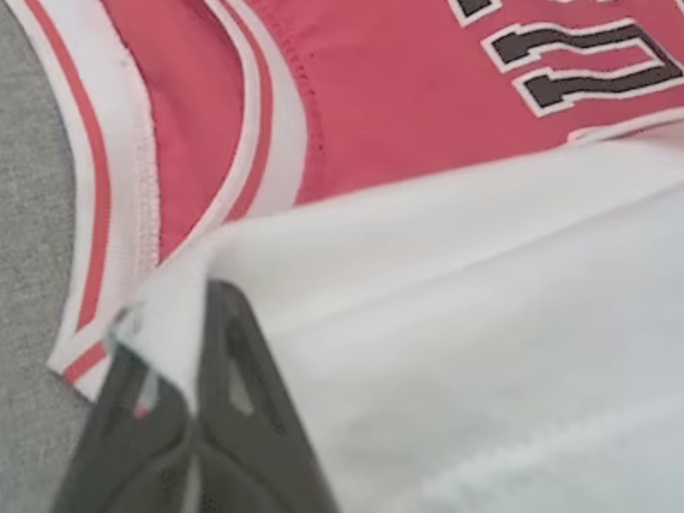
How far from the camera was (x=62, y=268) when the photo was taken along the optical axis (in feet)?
0.595

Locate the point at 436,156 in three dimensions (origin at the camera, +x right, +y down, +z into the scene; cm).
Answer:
(2.3, -2.5, 21.7)

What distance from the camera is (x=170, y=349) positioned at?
0.285 feet

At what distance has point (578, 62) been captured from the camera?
9.55 inches

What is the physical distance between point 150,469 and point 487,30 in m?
0.193

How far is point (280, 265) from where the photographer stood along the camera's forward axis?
11.4 centimetres

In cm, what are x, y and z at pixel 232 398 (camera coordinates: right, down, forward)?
(-1.1, 1.4, 8.3)

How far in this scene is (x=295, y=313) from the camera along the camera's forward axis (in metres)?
0.115

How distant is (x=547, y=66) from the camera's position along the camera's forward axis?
238 millimetres

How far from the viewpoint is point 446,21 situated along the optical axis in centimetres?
23.9

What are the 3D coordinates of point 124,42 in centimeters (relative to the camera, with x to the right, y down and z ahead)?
(-5.6, -5.6, 21.1)

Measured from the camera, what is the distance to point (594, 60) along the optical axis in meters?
0.246

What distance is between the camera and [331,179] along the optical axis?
0.678 ft
